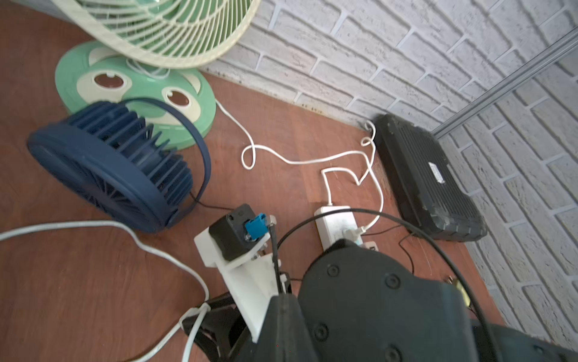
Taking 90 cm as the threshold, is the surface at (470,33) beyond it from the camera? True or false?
False.
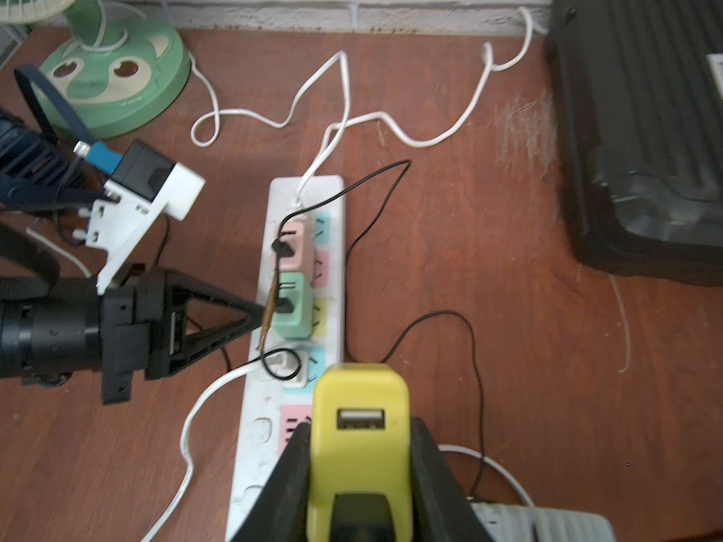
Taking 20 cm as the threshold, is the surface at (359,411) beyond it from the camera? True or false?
False.
